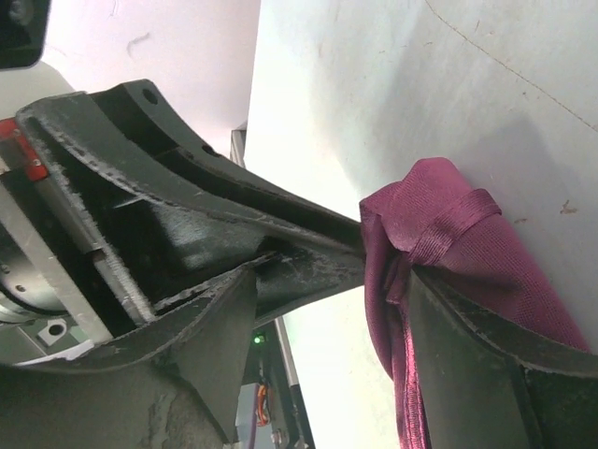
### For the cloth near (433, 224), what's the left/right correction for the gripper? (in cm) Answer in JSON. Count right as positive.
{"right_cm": 2.9}

